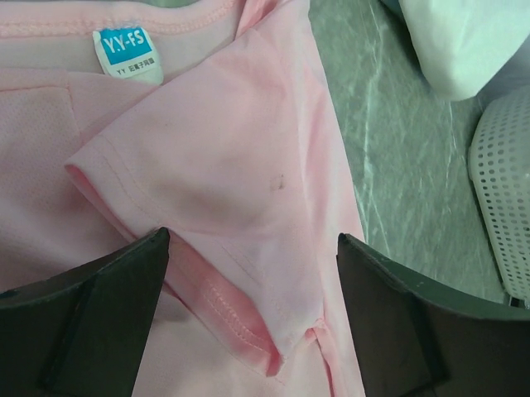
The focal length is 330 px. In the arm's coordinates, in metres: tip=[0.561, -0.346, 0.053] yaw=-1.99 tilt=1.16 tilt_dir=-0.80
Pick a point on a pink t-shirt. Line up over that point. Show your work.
Pink t-shirt: pixel (224, 157)
Where the gripper would land: (227, 239)
Offset right in the image: about -0.003 m
Offset up in the image: about 0.041 m
Image right, in the arm's axes = (cos(yaw), sin(yaw)) = (cos(-1.99), sin(-1.99)) = (-0.407, -0.913)
Image up, in the arm's axes = (-sin(yaw), cos(yaw)) = (0.913, -0.407)
Move = offset right * image right + offset up * image up = -0.003 * (-0.407, -0.913) + 0.041 * (0.913, -0.407) = (0.039, -0.014) m
Target = tip + move = (0.561, -0.346) + (0.039, -0.014) = (0.600, -0.360) m
Distance to move = sqrt(0.039^2 + (-0.014)^2) = 0.041 m
Lined up before moving (within 0.02 m)? 0.041 >= 0.02, so no
